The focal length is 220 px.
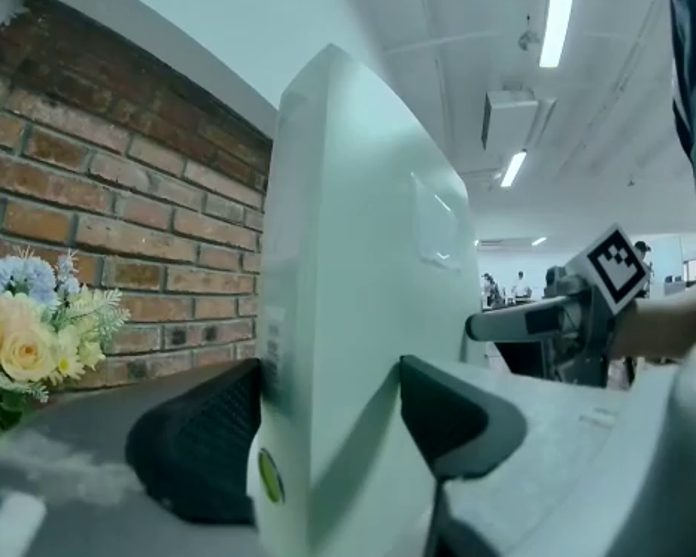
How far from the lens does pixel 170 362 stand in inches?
14.20

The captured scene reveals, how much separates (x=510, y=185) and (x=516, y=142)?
6.111 feet

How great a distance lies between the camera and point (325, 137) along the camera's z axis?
7.2 cm

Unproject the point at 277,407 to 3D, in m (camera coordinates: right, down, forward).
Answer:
(-0.025, 0.049, 0.078)

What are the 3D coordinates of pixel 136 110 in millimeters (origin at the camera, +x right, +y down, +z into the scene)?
(-387, -297, 235)

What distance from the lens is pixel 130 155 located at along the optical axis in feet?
0.828

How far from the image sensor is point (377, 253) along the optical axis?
9.0cm

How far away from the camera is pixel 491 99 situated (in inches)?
65.73

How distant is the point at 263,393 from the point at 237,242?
507mm

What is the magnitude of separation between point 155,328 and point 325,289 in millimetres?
446

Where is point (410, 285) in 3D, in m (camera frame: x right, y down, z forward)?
(0.029, 0.003, 0.105)

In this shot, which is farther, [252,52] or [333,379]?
[252,52]

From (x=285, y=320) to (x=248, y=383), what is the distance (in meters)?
0.027

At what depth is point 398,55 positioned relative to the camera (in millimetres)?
1484

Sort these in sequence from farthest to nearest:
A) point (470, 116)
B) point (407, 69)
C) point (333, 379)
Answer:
point (470, 116) > point (407, 69) > point (333, 379)

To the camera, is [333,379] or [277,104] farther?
[277,104]

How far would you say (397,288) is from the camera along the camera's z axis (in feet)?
0.323

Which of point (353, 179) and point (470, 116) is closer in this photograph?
point (353, 179)

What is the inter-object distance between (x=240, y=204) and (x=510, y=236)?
5.312m

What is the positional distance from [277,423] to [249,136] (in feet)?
2.162

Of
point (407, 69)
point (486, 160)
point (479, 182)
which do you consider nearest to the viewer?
point (407, 69)

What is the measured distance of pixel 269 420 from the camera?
8.1 cm

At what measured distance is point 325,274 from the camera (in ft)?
0.235
